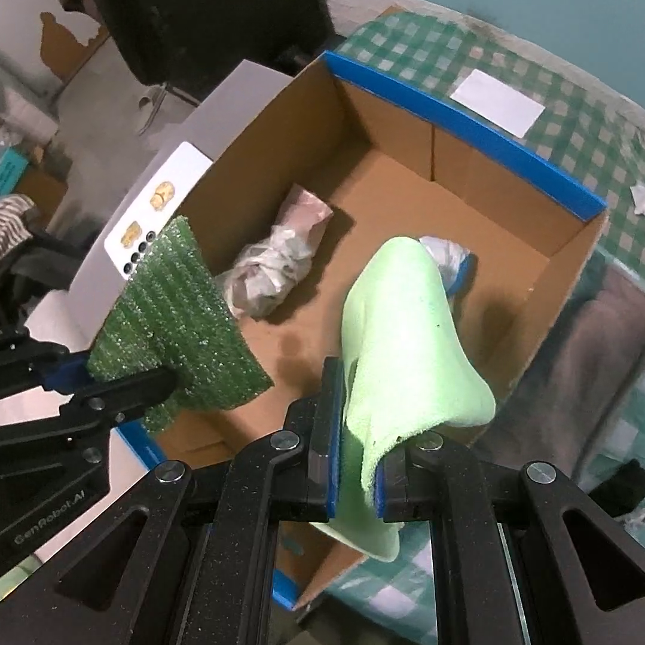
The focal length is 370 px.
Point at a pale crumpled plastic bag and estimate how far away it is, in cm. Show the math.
Position in the image: (280, 254)
Edges: (259, 241), (303, 279)
Size in pixels = sqrt((303 - 259)**2 + (279 - 241)**2) = 58 px
Physical size ~ 4.7 cm
Distance from the camera = focal length * physical size / size in pixels = 370 * 4.7 / 58 = 30.0 cm
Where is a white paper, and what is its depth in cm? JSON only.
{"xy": [498, 103], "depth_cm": 70.6}
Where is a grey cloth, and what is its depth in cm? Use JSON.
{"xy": [596, 344], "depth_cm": 21.0}
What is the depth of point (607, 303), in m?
0.219
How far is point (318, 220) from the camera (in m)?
0.290
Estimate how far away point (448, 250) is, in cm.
27.2
